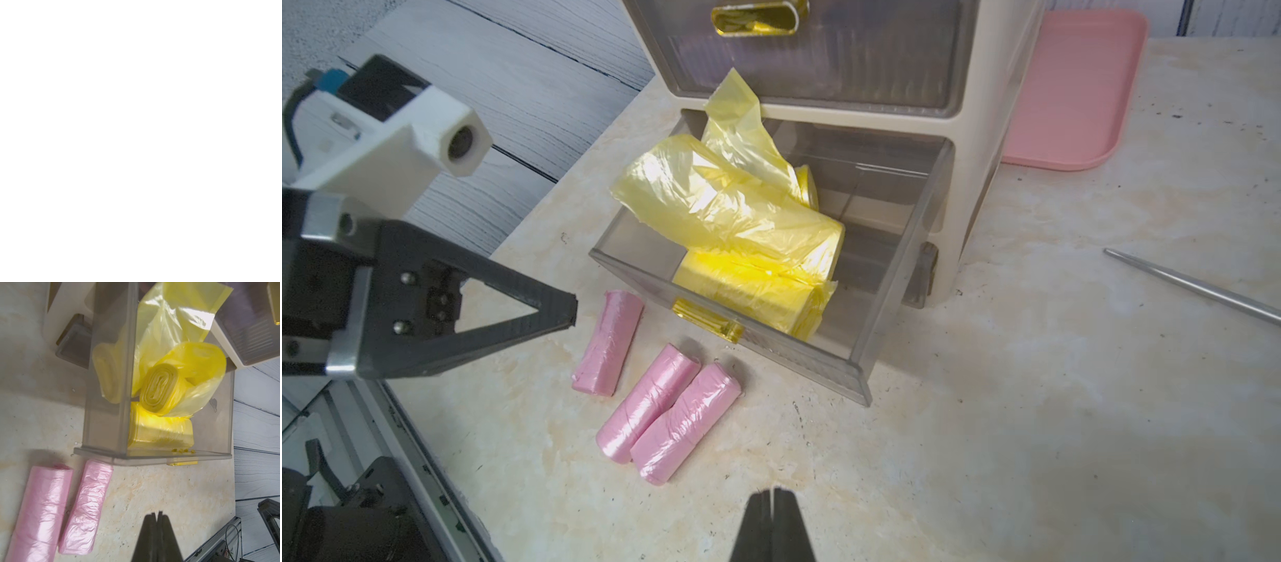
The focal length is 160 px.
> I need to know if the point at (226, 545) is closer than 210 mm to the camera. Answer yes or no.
no
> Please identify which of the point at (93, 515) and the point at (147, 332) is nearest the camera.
the point at (147, 332)
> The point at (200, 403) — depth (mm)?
136 mm
